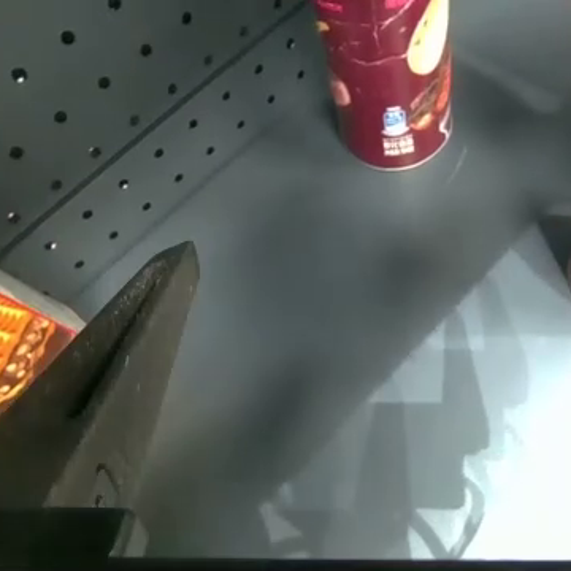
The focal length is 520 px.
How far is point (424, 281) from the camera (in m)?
0.27
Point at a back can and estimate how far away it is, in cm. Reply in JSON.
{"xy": [387, 80], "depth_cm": 23.5}
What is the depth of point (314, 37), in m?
0.30
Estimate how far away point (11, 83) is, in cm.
20.6
